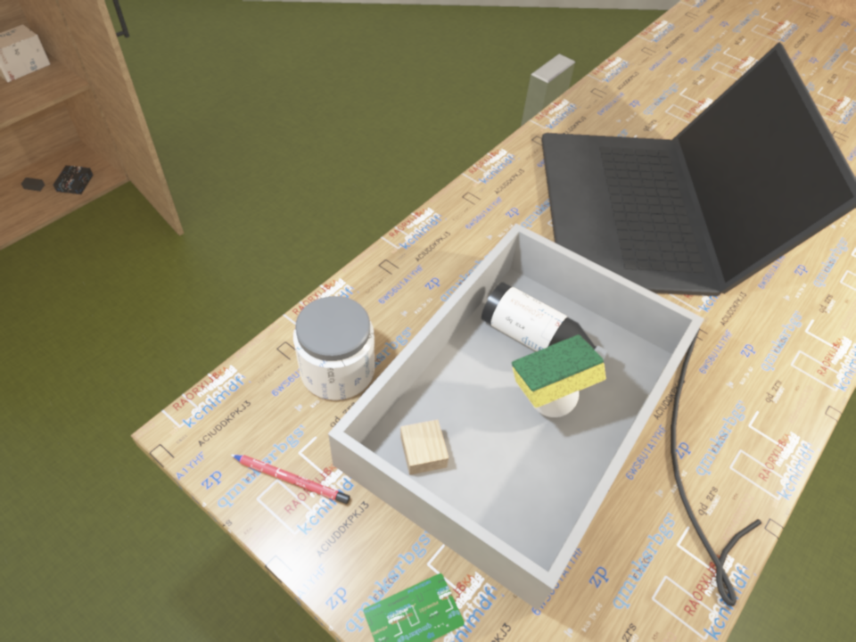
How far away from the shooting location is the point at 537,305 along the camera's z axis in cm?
81.2

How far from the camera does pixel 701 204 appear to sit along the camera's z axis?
0.989 m

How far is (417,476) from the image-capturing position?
28.68 inches

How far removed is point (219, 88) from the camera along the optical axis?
225.1 centimetres

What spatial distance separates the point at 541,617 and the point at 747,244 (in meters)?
0.557

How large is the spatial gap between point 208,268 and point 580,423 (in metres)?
1.280

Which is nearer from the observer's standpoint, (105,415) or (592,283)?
(592,283)

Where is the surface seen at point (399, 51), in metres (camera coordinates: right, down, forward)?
(-0.107, -0.992, 2.444)

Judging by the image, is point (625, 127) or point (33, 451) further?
point (33, 451)

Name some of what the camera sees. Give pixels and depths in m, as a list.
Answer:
- jar (334,347): 0.714 m
- laptop (703,187): 0.996 m

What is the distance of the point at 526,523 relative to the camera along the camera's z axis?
2.306 ft

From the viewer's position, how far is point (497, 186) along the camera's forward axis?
3.359 ft

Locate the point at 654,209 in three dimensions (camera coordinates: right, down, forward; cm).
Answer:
(33.8, -16.7, 99.3)

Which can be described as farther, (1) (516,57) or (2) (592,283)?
(1) (516,57)

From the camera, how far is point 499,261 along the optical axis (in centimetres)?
85.7

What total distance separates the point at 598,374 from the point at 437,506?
0.742ft

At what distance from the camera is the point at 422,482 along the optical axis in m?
0.724

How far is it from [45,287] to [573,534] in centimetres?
158.2
